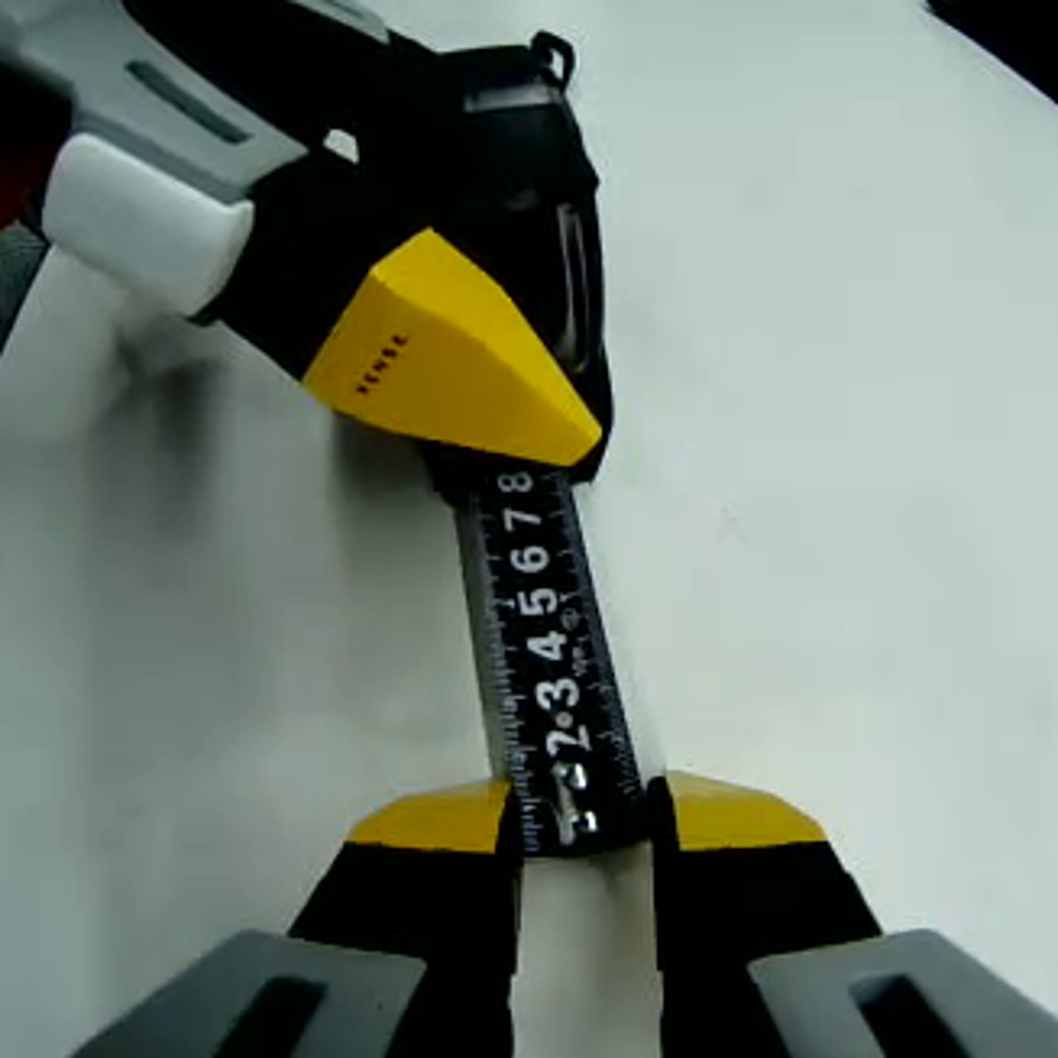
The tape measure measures 1.0 inches across.
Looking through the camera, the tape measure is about 4.8 inches away.
